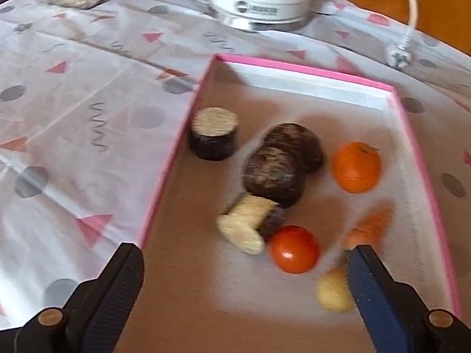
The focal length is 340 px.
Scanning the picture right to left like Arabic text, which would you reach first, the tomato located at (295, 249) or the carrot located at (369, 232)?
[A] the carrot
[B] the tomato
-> A
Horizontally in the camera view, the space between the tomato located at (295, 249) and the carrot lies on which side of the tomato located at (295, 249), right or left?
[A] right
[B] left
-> A
